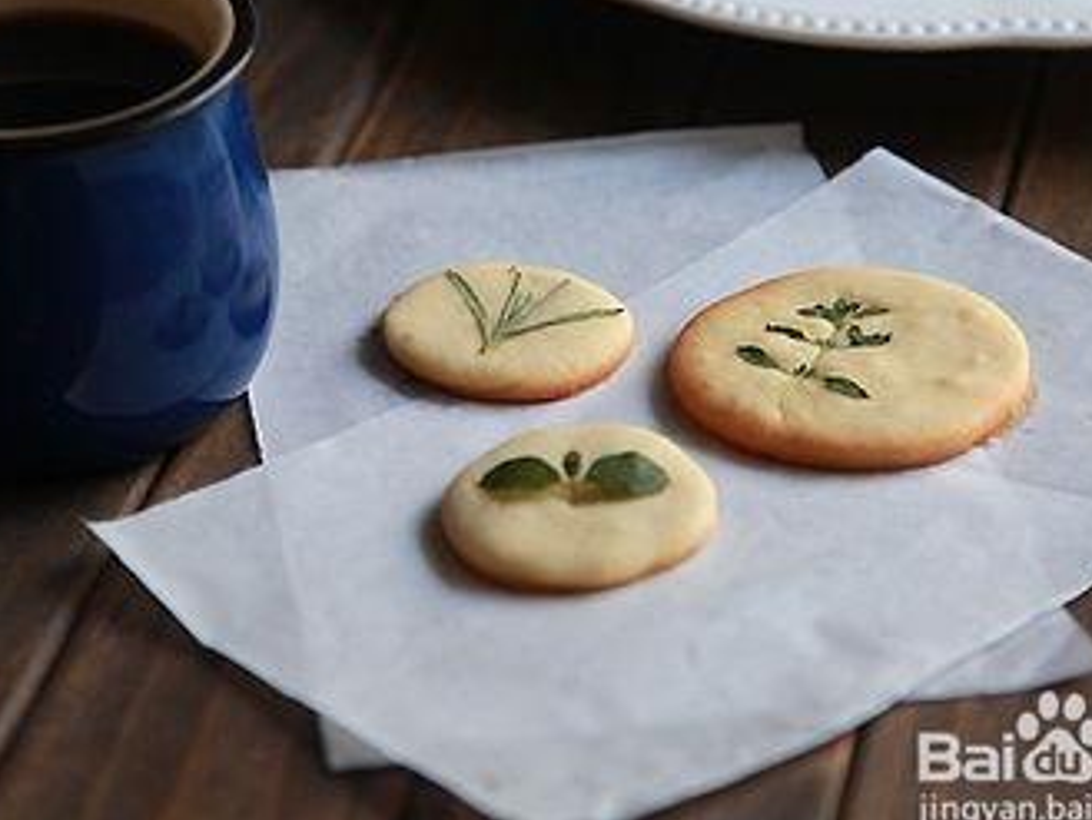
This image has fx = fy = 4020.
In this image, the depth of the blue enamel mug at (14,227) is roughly 70cm.
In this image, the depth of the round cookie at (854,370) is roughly 74cm.
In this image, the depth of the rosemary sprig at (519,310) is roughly 76cm.
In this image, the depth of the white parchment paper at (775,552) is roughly 71cm.
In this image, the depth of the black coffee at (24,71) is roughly 74cm.
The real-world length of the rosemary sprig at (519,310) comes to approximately 3cm.
